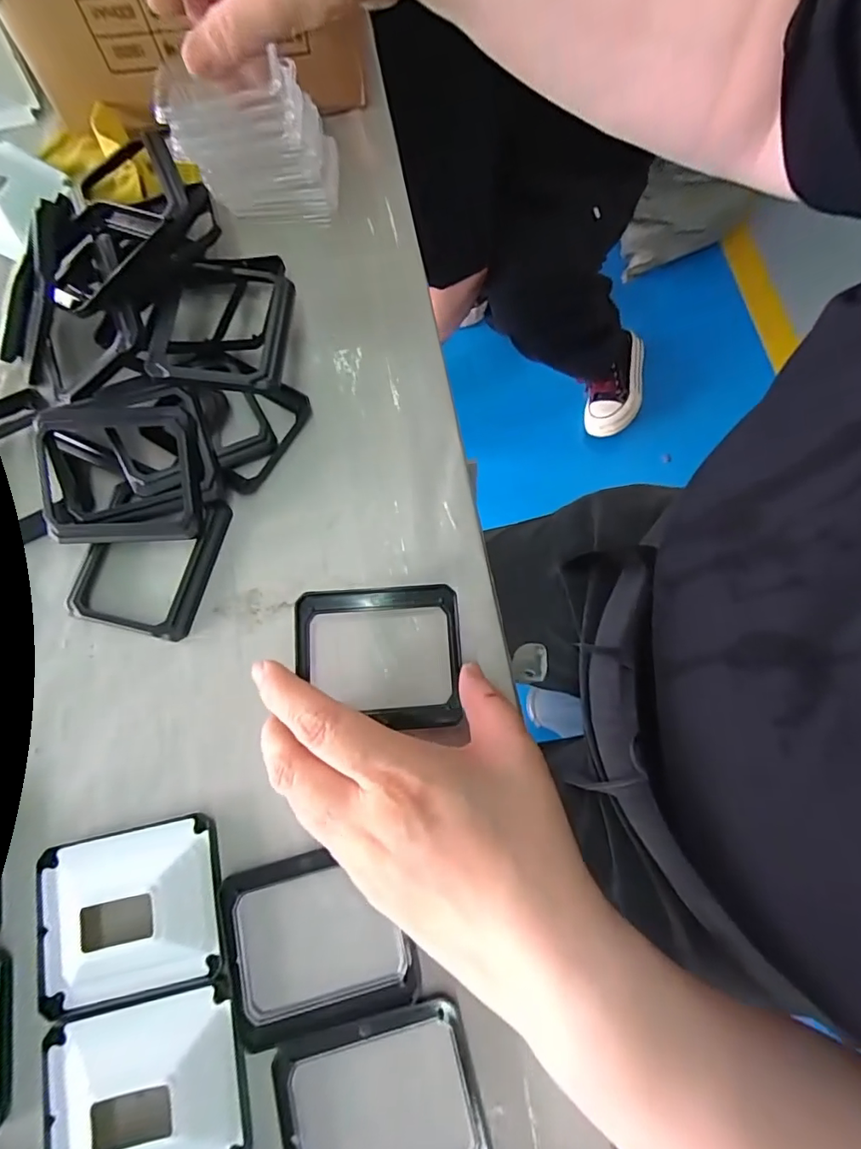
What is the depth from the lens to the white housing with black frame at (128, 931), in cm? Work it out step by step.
Edge pixels: (209, 819), (42, 1016)
Physical size across the view ≈ 11.4 cm
Size in the image = sqrt((209 - 42)^2 + (1016 - 819)^2) = 258 px
Focal length ≈ 510 px
Depth = focal length * physical size / size in the image = 510 * 11.4 / 258 = 22.5 cm
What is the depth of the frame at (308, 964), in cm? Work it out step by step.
Edge pixels: (235, 1003), (414, 949)
Physical size across the view ≈ 8.4 cm
Size in the image = sqrt((414 - 235)^2 + (1003 - 949)^2) = 187 px
Depth = focal length * physical size / size in the image = 510 * 8.4 / 187 = 22.9 cm
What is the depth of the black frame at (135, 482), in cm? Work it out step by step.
Edge pixels: (38, 473), (205, 473)
Physical size across the view ≈ 8.7 cm
Size in the image = 205 - 38 = 167 px
Depth = focal length * physical size / size in the image = 510 * 8.7 / 167 = 26.6 cm
